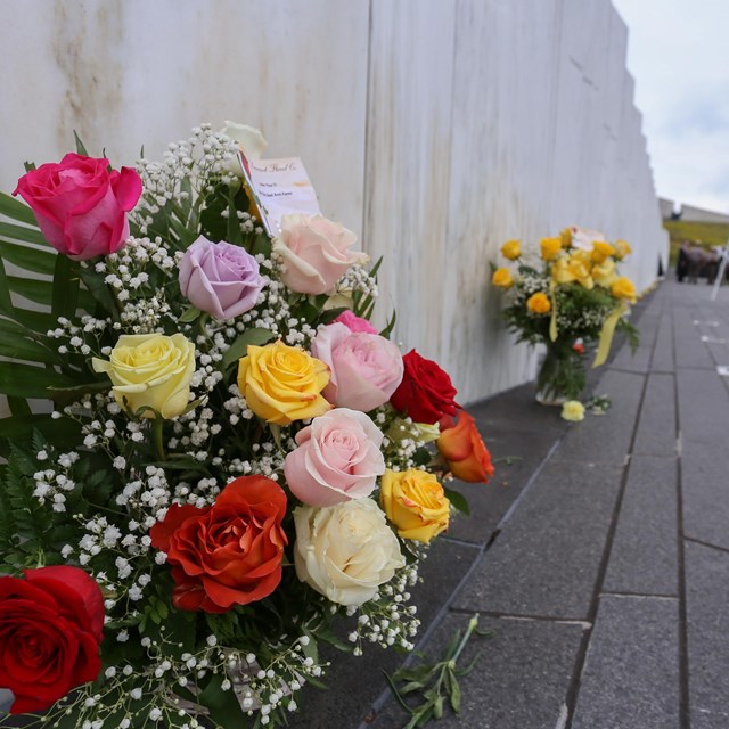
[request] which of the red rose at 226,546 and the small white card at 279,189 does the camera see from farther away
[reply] small white card
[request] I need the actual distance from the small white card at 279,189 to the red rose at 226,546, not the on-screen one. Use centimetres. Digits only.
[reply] 31.5
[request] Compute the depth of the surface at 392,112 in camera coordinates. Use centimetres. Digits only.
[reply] 114.0
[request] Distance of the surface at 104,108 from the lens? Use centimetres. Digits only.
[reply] 82.1
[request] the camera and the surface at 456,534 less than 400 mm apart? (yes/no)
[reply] No
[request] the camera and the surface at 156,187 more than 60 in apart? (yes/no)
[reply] No
